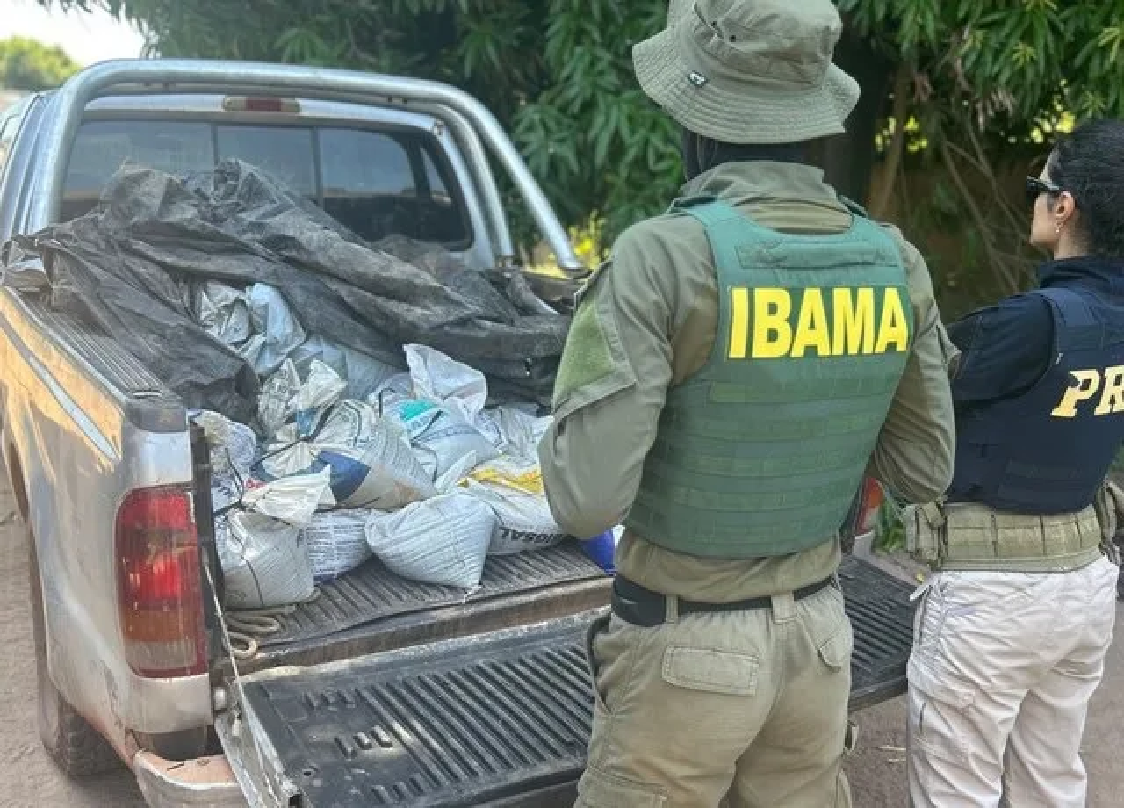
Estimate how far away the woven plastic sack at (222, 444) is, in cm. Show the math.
Edges: (217, 412), (217, 478)
Physical size ≈ 15.8 cm
Apparent size = 478 - 412 = 66 px
Focal length ≈ 1150 px
Depth = focal length × physical size / apparent size = 1150 × 15.8 / 66 = 275.3 cm
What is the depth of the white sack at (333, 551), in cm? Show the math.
Edges: (335, 509), (335, 579)
Physical size ≈ 16.7 cm
Apparent size = 579 - 509 = 70 px
Depth = focal length × physical size / apparent size = 1150 × 16.7 / 70 = 274.4 cm
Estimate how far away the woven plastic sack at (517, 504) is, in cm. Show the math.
Edges: (498, 457), (530, 550)
Physical size ≈ 25.8 cm
Apparent size = √((530 - 498)² + (550 - 457)²) = 98 px
Depth = focal length × physical size / apparent size = 1150 × 25.8 / 98 = 302.8 cm
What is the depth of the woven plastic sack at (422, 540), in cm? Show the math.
Edges: (364, 532), (494, 532)
Physical size ≈ 31.0 cm
Apparent size = 494 - 364 = 130 px
Depth = focal length × physical size / apparent size = 1150 × 31.0 / 130 = 274.2 cm
